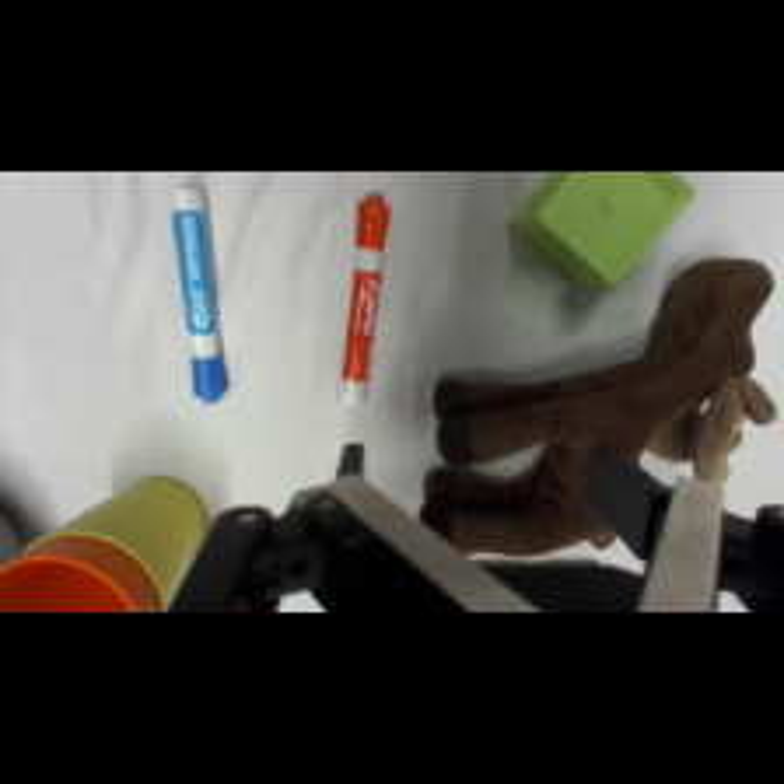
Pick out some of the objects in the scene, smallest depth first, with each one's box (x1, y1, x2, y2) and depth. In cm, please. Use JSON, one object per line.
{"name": "green block", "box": [511, 172, 696, 287], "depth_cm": 19.8}
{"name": "orange cup", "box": [0, 539, 161, 612], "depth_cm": 22.3}
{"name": "brown plush toy", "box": [420, 259, 777, 556], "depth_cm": 22.6}
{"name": "blue marker", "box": [172, 189, 228, 402], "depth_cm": 23.0}
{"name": "red marker", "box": [343, 196, 392, 406], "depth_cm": 23.1}
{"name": "yellow cup", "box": [28, 480, 206, 609], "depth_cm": 24.2}

